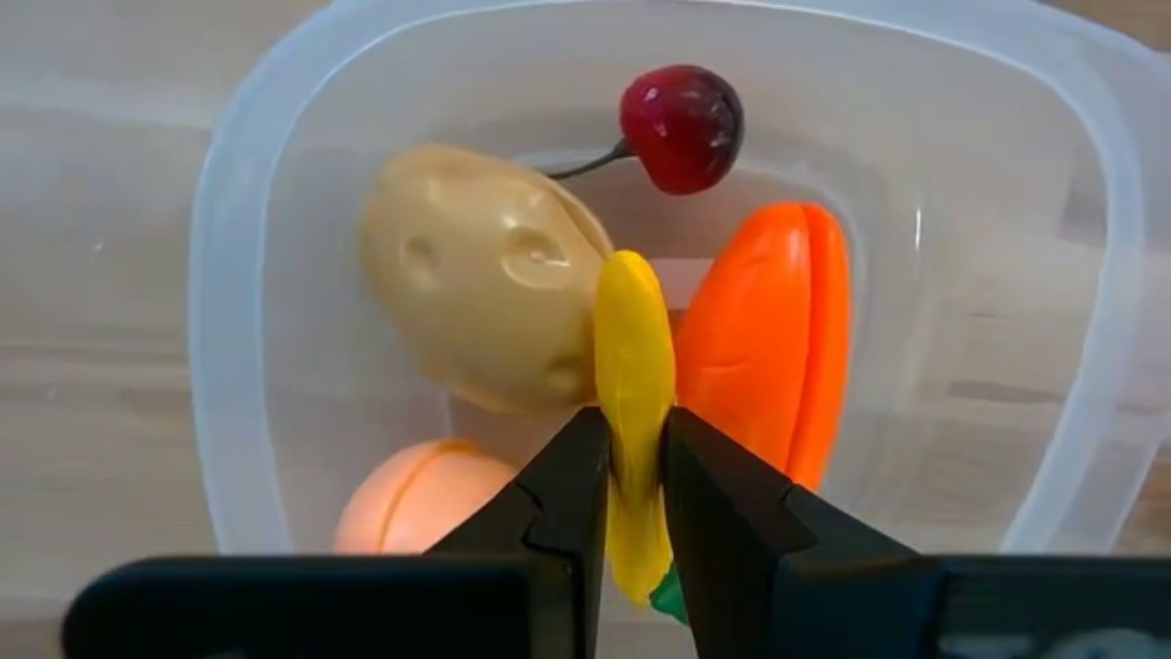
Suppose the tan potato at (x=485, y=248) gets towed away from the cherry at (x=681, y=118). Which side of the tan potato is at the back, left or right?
right
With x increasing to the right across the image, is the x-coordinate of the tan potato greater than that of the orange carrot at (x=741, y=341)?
no
